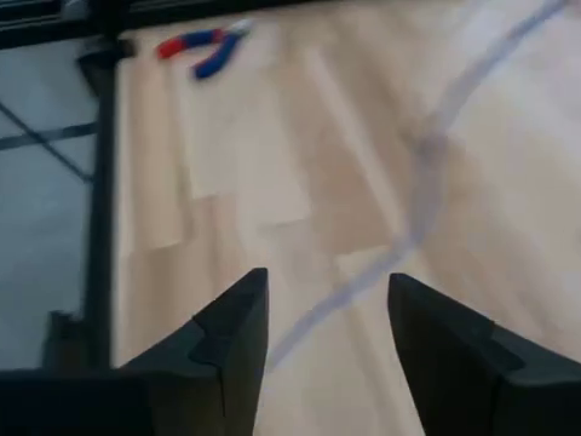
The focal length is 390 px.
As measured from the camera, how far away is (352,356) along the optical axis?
21.5 cm

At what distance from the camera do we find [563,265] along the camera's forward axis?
0.803 ft

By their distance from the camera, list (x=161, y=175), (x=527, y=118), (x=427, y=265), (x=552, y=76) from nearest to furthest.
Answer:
(x=427, y=265) → (x=161, y=175) → (x=527, y=118) → (x=552, y=76)

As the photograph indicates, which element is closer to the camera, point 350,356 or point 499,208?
point 350,356

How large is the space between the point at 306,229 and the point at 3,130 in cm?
167.3

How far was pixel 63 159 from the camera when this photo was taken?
1.383 m

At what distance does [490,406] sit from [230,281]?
0.198 meters

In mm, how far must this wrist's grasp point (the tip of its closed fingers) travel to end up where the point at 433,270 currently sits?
158

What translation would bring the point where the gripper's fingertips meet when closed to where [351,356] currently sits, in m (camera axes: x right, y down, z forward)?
(0.022, 0.058, 0.107)

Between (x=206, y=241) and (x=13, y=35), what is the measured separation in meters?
0.352

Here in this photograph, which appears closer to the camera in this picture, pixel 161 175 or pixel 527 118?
pixel 161 175

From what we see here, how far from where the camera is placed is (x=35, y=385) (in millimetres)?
34

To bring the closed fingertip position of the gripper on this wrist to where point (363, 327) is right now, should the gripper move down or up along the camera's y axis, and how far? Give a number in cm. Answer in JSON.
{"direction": "down", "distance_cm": 4.4}

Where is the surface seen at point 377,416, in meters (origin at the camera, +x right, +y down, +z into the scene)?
(0.044, 0.101, 0.197)

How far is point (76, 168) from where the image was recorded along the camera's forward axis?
135.4 centimetres

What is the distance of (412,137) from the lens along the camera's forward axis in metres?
0.320

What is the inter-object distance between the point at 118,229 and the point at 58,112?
1547 mm

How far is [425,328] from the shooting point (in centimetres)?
8.1

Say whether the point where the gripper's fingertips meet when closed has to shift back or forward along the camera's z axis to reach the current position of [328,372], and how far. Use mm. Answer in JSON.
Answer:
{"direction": "forward", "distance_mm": 102}

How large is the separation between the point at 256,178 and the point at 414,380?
22.7 centimetres

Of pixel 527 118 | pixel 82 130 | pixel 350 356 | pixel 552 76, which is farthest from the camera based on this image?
pixel 82 130

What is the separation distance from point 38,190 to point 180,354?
1489 millimetres

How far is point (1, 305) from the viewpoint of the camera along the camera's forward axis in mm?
1059

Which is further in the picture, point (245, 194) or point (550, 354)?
point (245, 194)

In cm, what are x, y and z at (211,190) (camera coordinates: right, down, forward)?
(-5.9, -2.0, 29.2)

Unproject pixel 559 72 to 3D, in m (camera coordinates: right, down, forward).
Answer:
(0.257, -0.139, 0.368)

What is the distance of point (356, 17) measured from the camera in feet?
1.442
